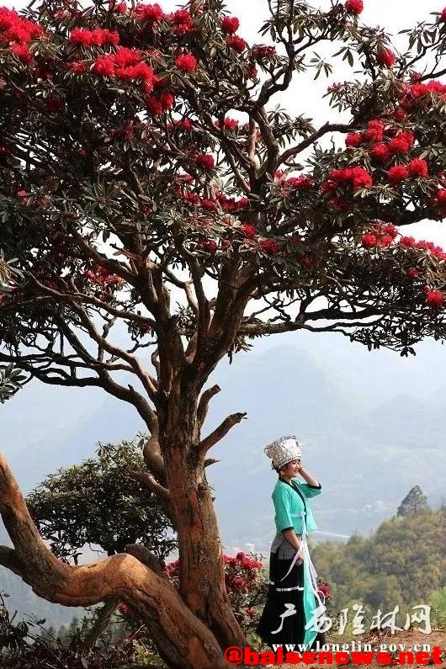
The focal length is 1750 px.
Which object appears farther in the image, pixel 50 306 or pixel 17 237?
pixel 50 306

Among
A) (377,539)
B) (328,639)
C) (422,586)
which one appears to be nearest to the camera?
(328,639)

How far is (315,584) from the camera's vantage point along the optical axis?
48.5 feet

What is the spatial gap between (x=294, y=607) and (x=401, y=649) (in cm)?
104

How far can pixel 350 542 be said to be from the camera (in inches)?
3130

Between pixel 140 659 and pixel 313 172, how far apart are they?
730 cm

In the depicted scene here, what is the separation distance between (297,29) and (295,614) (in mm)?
4854

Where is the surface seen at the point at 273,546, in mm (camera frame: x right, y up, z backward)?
(413, -1749, -14406)

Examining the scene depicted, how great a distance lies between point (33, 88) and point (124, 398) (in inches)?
250

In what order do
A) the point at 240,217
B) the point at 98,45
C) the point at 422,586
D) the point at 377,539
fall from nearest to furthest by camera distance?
the point at 98,45 → the point at 240,217 → the point at 422,586 → the point at 377,539

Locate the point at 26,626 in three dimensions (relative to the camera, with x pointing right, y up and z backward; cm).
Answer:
(-195, -289, -1730)

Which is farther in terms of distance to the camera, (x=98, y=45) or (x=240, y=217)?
(x=240, y=217)

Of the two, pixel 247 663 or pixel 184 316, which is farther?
pixel 184 316

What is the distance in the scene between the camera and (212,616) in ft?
51.3

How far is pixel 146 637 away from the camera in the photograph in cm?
1894

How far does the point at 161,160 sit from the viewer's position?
546 inches

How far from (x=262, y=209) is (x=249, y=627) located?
6.43 m

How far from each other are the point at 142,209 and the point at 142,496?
751cm

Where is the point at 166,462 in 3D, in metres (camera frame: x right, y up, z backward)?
(-0.52, -1.16, -15.88)

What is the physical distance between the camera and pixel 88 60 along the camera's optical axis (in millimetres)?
11516

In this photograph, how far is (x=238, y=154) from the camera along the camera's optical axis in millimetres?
14695

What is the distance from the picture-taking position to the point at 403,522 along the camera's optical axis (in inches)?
2990

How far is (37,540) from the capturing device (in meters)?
14.0
